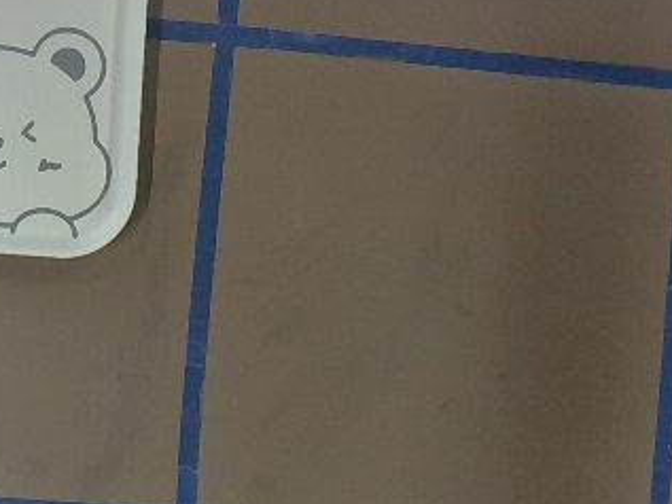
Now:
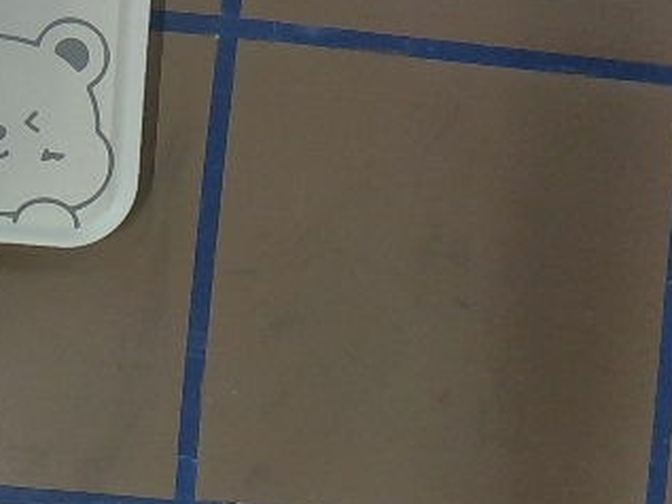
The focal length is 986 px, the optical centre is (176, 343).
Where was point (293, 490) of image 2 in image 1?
[295, 499]
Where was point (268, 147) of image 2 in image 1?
[266, 155]
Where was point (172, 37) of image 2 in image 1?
[169, 46]
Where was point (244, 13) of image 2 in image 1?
[241, 22]
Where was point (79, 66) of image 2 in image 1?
[76, 76]
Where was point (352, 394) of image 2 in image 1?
[353, 403]
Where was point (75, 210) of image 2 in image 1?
[73, 220]
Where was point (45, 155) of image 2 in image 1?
[42, 165]
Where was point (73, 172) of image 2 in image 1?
[70, 182]
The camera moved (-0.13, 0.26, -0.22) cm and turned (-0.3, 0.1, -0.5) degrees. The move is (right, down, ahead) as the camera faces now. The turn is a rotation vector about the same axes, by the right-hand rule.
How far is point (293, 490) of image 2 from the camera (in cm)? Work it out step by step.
Same point in image 1: (295, 499)
Lens distortion: small
Corrected for the turn = (295, 499) rotated by (0.3, -0.1, 0.5) degrees = (292, 495)
Shift in y = 495 - 490 = 5 px, too small to triangulate
Estimated depth ~ 48.8 cm
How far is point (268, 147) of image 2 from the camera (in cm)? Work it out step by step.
Same point in image 1: (266, 155)
Lens distortion: small
Corrected for the turn = (266, 155) rotated by (0.3, -0.1, 0.5) degrees = (266, 150)
Shift in y = 150 - 147 = 3 px, too small to triangulate
Estimated depth ~ 48.5 cm
